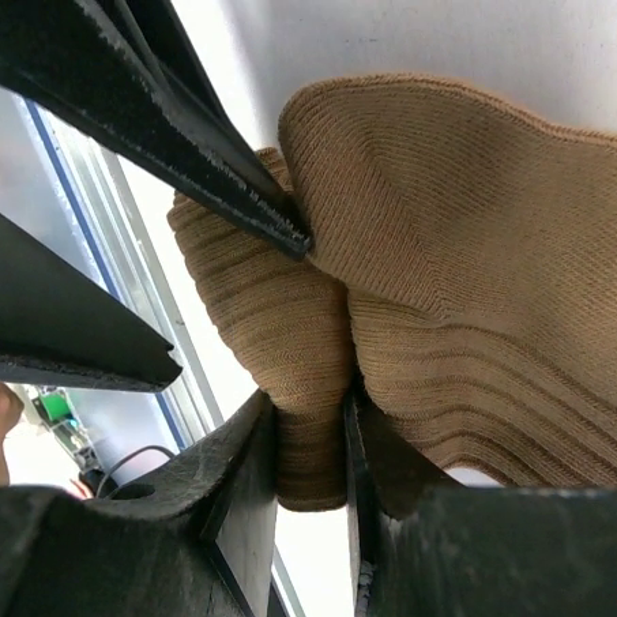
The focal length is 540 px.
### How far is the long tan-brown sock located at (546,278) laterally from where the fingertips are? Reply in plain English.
Just about 41mm right.

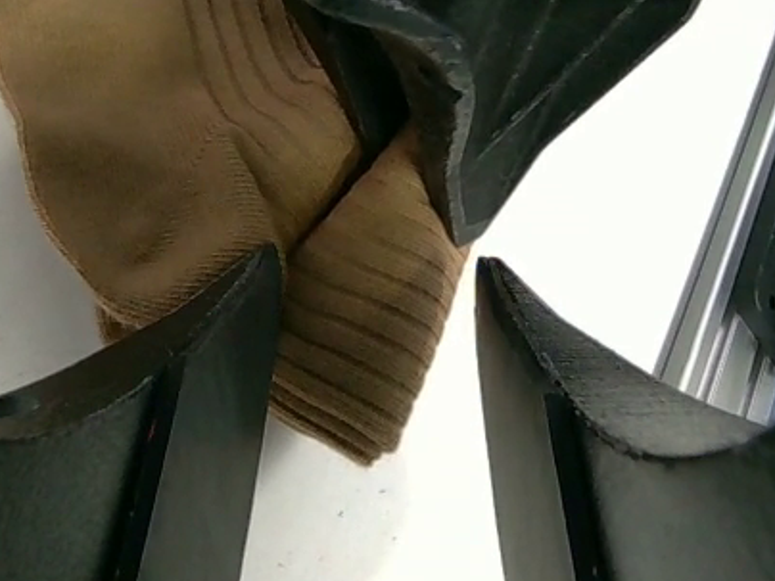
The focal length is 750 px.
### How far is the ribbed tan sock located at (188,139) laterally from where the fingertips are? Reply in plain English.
Just about 40mm left.

